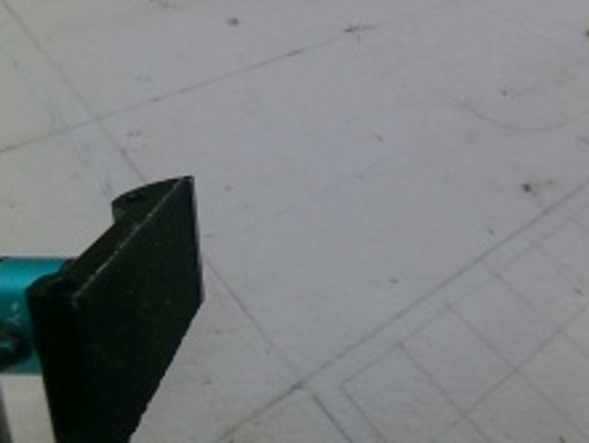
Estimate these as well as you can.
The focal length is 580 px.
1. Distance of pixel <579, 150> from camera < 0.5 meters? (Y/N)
Y
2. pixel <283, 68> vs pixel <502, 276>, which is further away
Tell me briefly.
Of pixel <283, 68> and pixel <502, 276>, the more distant from the viewpoint is pixel <283, 68>.
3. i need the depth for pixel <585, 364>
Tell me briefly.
From where the picture was taken, pixel <585, 364> is about 0.147 meters away.
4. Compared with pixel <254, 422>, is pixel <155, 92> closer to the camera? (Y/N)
N
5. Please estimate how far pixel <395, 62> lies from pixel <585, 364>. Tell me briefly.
The straight-line distance between pixel <395, 62> and pixel <585, 364> is 0.153 meters.
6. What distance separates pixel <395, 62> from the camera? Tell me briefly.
The depth of pixel <395, 62> is 0.250 meters.
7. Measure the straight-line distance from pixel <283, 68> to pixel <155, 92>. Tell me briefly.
The actual distance between pixel <283, 68> and pixel <155, 92> is close to 0.054 meters.
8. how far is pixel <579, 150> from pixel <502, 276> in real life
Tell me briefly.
The Euclidean distance from pixel <502, 276> to pixel <579, 150> measures 0.077 meters.
